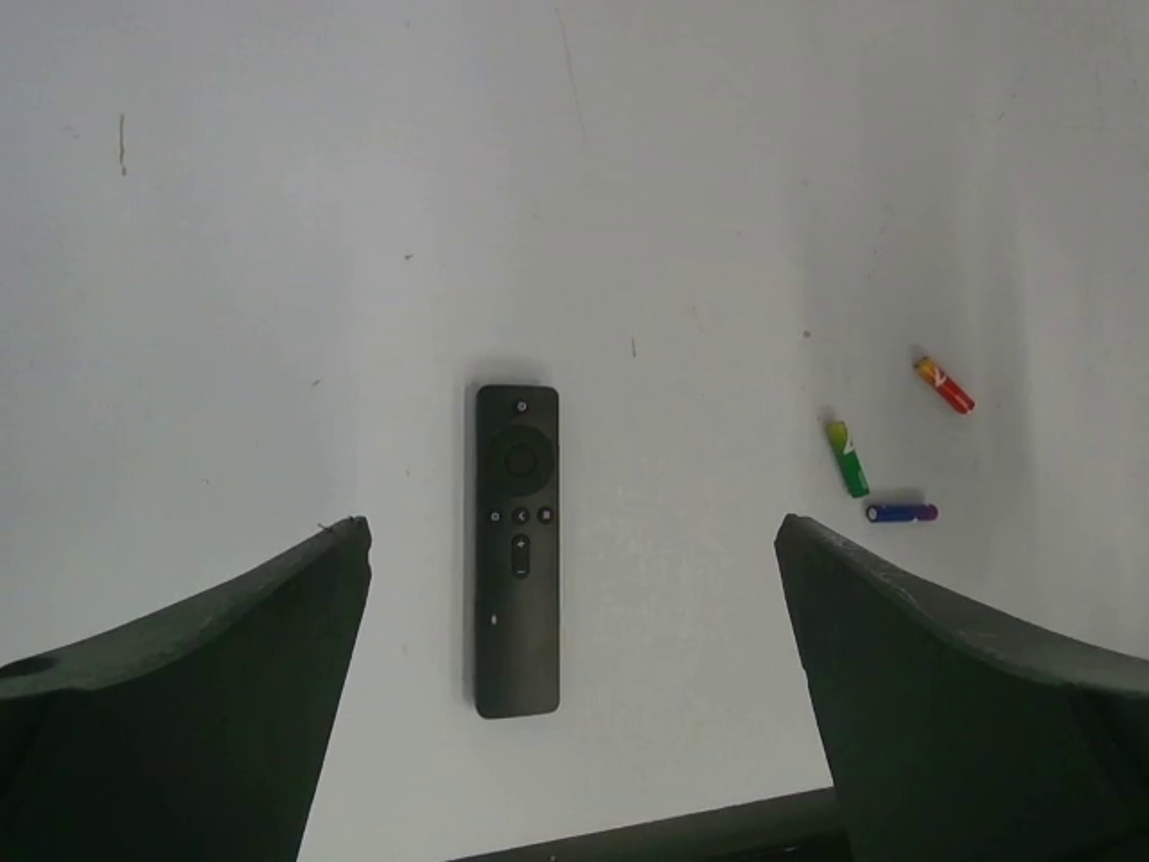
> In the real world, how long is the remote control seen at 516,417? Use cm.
14.8 cm
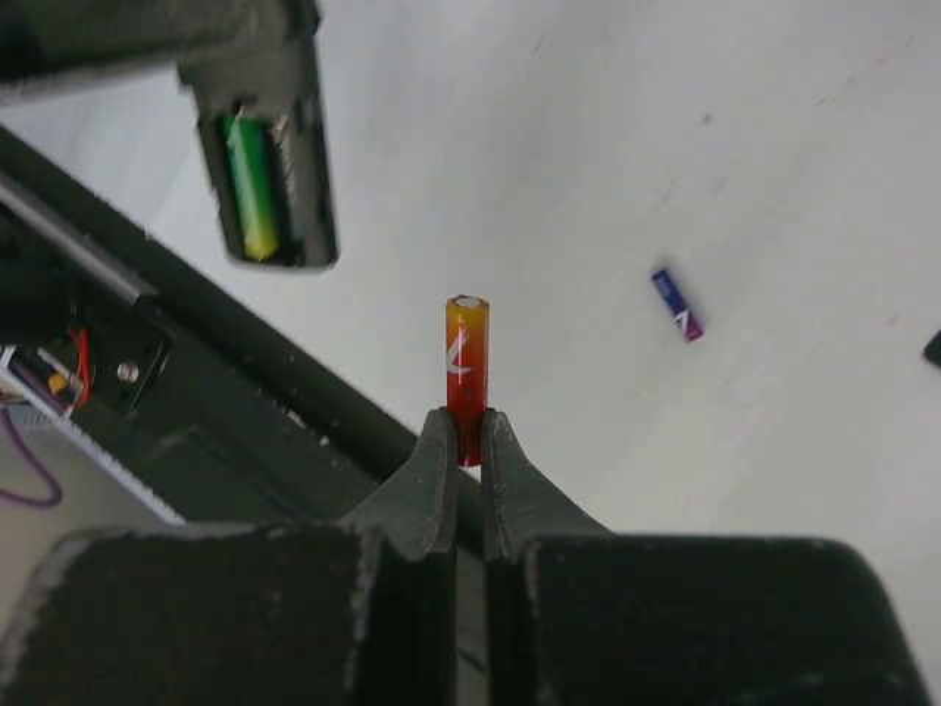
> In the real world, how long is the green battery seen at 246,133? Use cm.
4.3 cm
